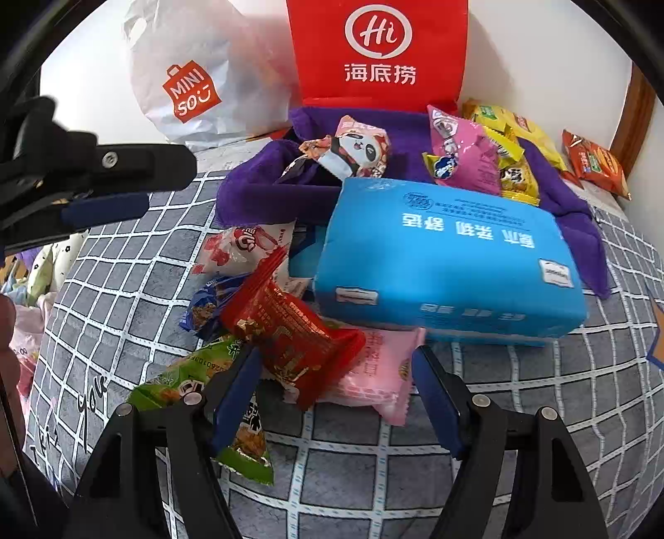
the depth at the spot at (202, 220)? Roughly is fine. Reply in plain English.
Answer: Somewhere near 22 centimetres.
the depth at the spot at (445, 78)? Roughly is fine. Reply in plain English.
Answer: Somewhere near 23 centimetres.
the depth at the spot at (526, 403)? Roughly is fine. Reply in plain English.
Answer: Somewhere near 12 centimetres.
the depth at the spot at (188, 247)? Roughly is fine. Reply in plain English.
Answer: Somewhere near 21 centimetres.
